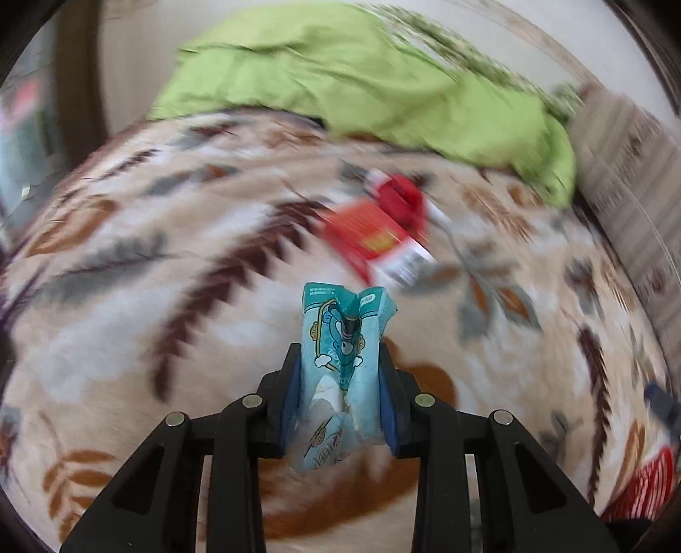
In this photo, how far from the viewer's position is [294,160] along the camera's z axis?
1.059 ft

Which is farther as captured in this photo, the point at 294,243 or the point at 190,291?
the point at 294,243

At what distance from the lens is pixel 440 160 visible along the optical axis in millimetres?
449

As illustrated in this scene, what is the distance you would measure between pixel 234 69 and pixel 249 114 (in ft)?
0.374

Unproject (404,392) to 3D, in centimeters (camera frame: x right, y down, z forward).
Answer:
(2.3, 3.8, 8.3)

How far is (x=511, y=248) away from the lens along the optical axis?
0.940 feet

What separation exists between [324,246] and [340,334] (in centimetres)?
12.5

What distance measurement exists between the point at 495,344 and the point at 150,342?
0.855ft

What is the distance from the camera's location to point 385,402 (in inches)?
3.39

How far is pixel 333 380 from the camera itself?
0.099 meters

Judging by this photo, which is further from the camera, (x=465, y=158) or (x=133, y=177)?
(x=465, y=158)

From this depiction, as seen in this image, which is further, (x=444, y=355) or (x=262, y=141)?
(x=262, y=141)

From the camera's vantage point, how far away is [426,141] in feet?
1.559

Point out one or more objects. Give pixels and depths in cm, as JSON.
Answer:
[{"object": "teal cartoon snack packet", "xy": [344, 336], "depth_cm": 11.5}, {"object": "red cigarette pack", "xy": [374, 243], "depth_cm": 21.1}]

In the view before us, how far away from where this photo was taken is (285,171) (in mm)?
291

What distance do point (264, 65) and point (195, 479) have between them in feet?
1.887

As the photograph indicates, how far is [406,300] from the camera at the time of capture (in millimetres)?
204

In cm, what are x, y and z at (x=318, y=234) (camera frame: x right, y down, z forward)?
(-1.9, -4.4, 23.2)
